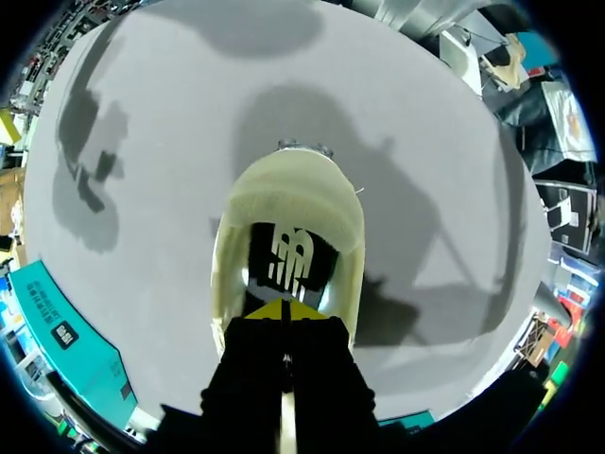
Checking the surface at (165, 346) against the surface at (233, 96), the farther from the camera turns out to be the surface at (165, 346).
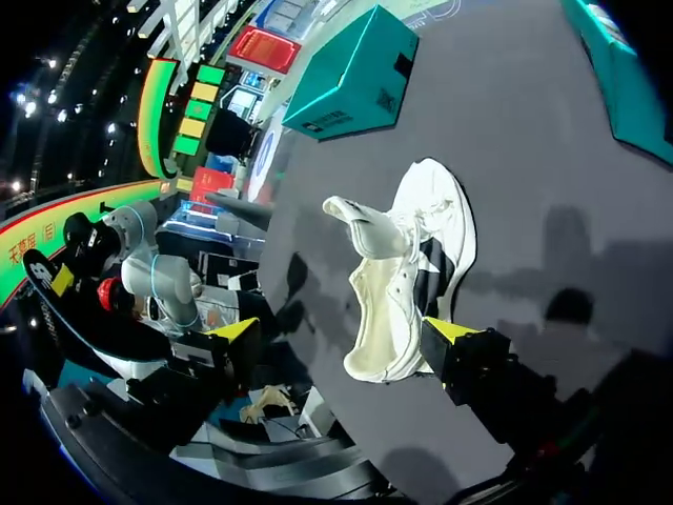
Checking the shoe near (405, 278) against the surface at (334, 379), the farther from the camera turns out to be the surface at (334, 379).
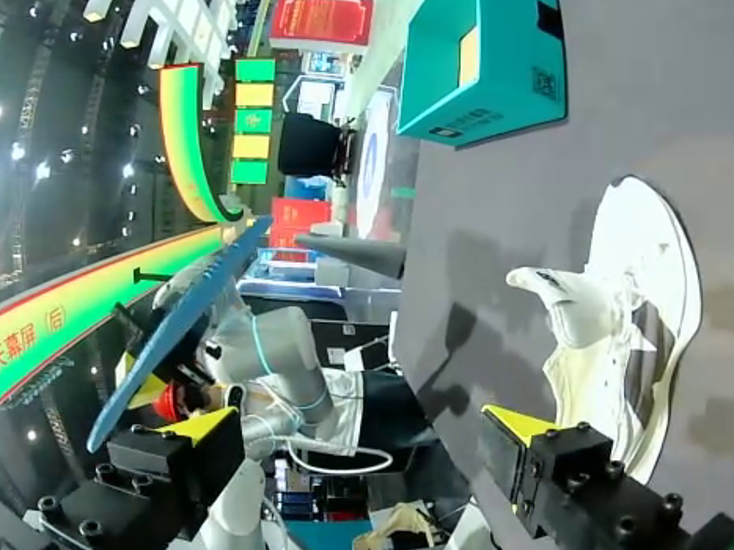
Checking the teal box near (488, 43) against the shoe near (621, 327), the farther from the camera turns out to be the teal box.
